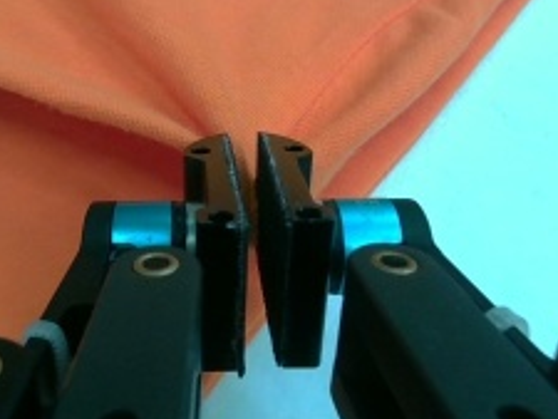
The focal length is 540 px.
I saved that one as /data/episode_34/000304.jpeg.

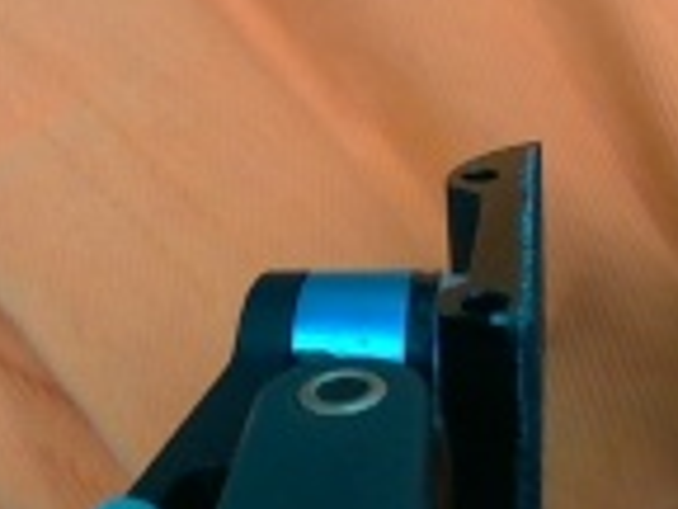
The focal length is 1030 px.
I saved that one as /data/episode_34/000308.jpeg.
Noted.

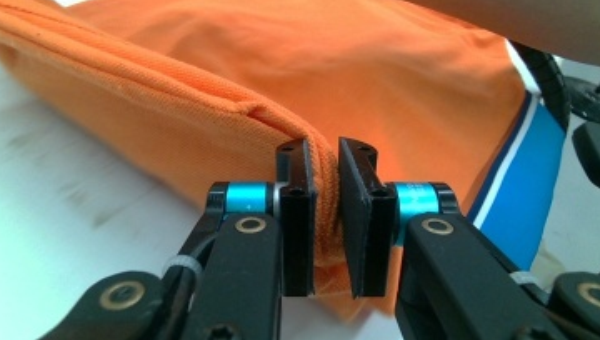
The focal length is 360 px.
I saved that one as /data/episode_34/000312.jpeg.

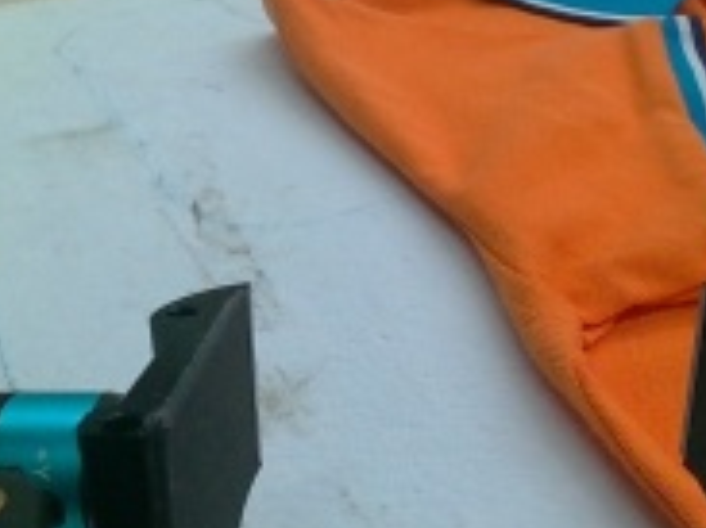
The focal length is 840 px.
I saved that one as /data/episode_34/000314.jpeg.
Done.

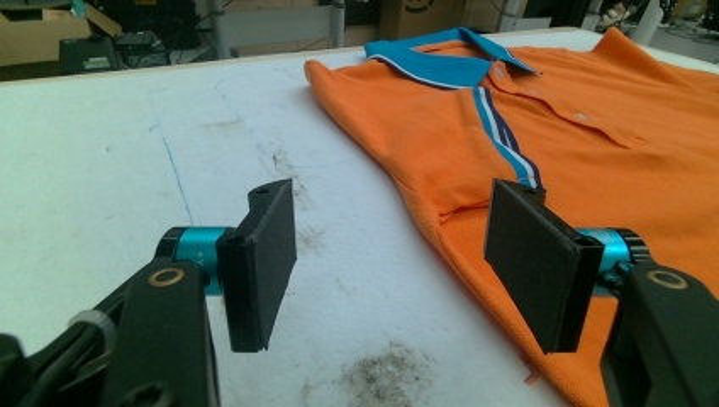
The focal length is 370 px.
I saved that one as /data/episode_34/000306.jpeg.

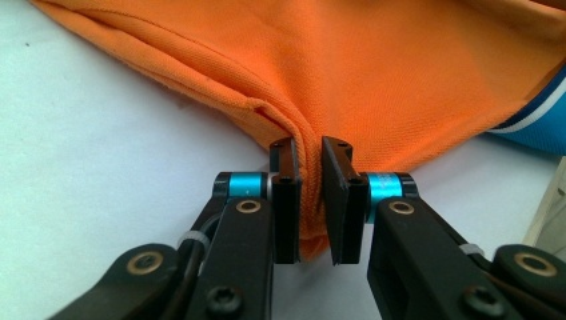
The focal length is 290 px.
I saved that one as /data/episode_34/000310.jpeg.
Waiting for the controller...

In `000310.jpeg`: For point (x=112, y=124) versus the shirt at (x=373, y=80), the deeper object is the shirt at (x=373, y=80).
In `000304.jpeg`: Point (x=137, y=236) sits 8.7 centimeters from the camera.
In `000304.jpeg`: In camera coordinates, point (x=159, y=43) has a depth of 14.6 centimeters.
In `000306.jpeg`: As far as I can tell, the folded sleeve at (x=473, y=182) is 20.7 centimeters from the camera.
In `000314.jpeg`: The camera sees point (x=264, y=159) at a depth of 25.6 centimeters.
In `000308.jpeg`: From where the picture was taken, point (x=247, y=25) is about 14.6 centimeters away.
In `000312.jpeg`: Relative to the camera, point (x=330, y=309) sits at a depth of 15.4 centimeters.
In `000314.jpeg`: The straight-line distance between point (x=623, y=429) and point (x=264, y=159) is 14.2 centimeters.
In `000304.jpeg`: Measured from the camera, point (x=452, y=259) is 14.5 centimeters away.
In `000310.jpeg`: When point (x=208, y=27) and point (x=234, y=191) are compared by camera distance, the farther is point (x=208, y=27).
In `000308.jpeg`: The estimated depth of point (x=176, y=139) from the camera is 13.5 centimeters.
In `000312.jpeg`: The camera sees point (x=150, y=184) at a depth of 17.9 centimeters.
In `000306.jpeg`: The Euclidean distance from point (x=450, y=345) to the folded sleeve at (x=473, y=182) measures 9.9 centimeters.
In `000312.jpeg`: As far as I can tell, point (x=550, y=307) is 6.0 centimeters from the camera.
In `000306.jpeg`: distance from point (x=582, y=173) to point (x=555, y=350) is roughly 20.1 centimeters
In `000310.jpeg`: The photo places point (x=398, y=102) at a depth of 14.7 centimeters.
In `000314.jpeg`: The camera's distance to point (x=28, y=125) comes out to 27.4 centimeters.
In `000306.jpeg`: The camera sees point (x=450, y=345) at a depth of 14.0 centimeters.
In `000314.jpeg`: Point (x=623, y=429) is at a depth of 15.4 centimeters.
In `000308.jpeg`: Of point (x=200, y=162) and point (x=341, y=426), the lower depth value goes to point (x=341, y=426).
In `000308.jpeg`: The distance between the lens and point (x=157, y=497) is 7.3 centimeters.
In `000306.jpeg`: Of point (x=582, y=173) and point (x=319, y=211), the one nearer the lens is point (x=319, y=211).
